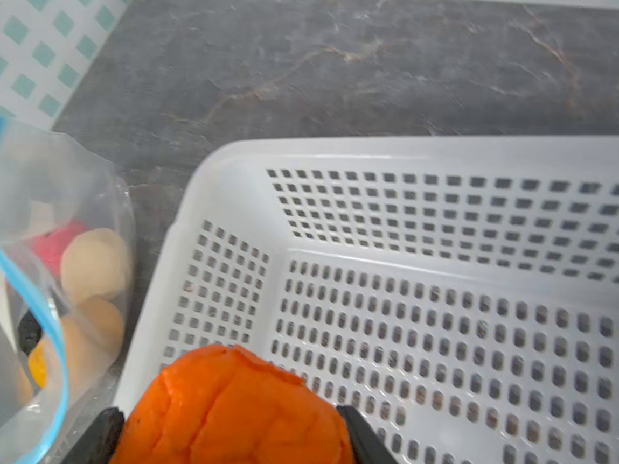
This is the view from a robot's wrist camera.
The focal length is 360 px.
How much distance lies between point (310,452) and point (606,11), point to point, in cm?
37 centimeters

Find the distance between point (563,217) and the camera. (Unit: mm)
211 millimeters

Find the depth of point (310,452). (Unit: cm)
7 centimeters

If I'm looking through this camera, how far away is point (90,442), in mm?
74 millimeters

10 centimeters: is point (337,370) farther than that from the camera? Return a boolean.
true

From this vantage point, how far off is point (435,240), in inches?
10 inches

